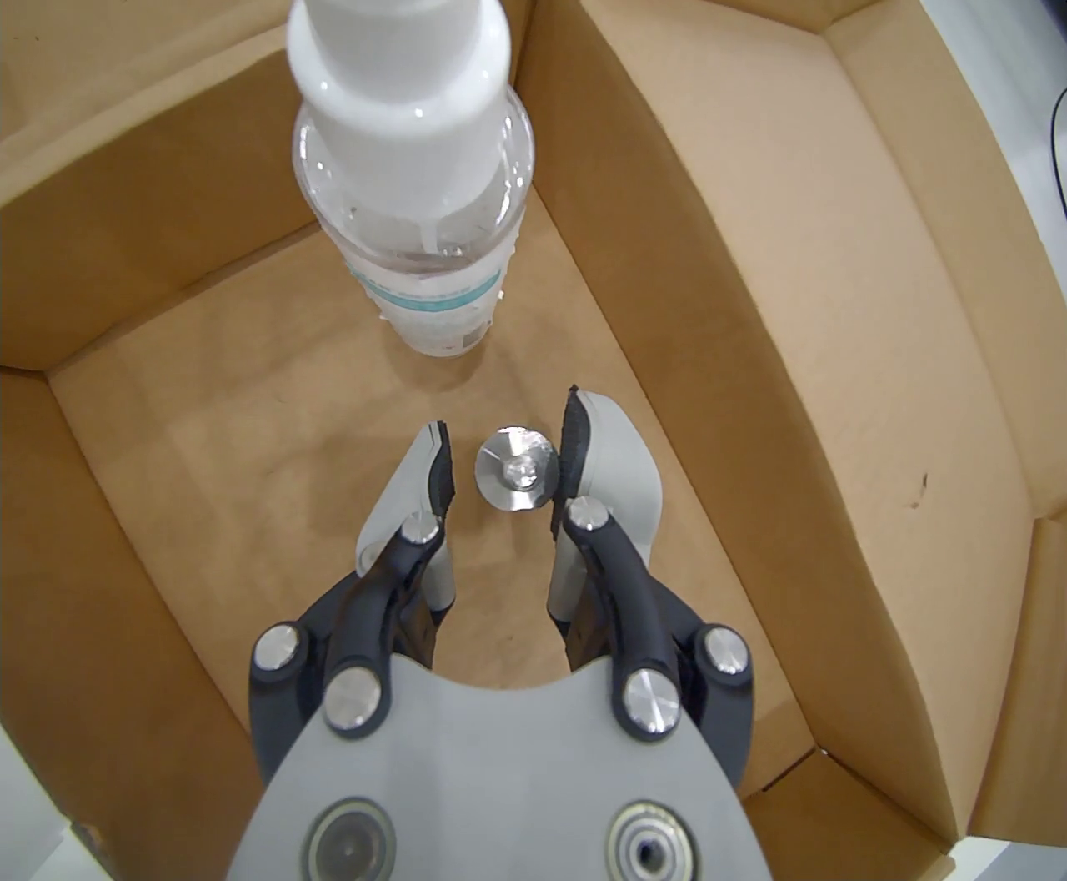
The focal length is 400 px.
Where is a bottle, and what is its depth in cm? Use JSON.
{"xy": [414, 193], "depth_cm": 5.5}
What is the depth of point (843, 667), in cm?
13.5
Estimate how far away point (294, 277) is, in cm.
15.1
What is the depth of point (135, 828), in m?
0.090
